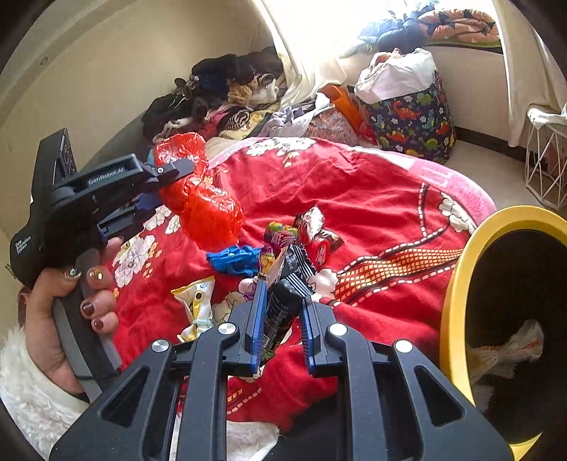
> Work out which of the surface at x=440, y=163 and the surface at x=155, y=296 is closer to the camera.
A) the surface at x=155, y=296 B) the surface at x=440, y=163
A)
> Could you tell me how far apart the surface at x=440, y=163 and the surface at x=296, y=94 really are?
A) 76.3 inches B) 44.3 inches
B)
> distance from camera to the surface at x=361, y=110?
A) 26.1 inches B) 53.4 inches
B)
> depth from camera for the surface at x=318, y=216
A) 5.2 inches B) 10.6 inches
B)
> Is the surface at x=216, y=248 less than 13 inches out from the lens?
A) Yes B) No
A)
